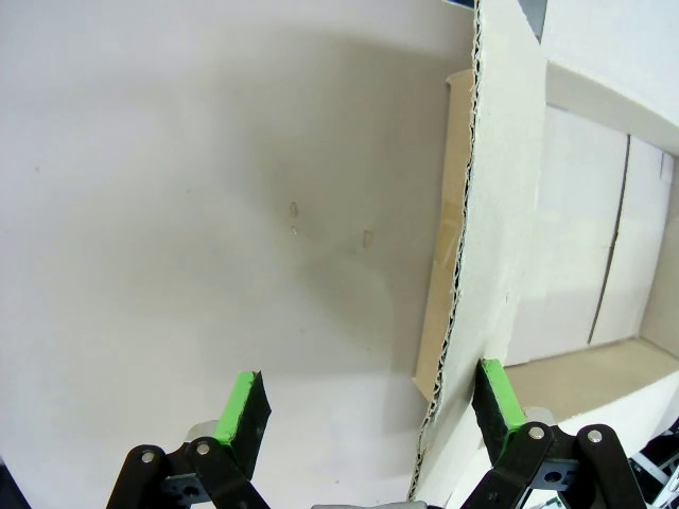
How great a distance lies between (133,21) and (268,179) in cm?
15.1

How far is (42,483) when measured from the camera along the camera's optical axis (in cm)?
27.4

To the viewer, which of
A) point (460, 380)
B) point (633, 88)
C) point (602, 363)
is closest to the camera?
point (460, 380)

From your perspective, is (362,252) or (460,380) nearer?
(460,380)

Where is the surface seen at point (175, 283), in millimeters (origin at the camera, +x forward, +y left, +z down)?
(255, 116, 16)

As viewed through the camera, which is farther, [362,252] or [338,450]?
[338,450]

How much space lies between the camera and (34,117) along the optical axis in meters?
0.196

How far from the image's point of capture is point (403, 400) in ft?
1.087

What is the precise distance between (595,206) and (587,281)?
0.262 ft

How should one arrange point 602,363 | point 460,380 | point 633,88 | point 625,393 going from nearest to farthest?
point 460,380, point 633,88, point 625,393, point 602,363

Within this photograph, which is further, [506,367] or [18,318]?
[506,367]

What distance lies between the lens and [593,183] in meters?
0.315

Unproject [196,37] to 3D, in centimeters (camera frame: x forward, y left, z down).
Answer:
(21.2, 9.4, -14.7)

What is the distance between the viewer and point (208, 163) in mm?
238

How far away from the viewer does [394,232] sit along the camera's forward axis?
0.282 meters

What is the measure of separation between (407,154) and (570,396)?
258 millimetres

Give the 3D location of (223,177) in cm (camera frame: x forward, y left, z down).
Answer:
(24.3, 7.7, -5.5)

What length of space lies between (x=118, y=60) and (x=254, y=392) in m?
0.228

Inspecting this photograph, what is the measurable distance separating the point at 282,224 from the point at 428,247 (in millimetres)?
113

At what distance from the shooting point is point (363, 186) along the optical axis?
0.875ft

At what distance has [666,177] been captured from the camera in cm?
34.4

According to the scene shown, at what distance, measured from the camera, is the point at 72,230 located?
0.742 feet

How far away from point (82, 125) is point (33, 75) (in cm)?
6.3
